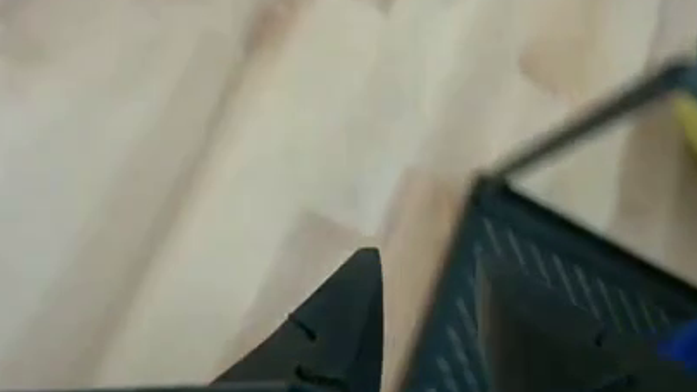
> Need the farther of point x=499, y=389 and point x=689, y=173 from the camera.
Point x=689, y=173
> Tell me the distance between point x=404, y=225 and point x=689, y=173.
21.3 cm
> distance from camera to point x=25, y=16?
27.7 cm
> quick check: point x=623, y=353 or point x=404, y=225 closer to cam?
Point x=623, y=353
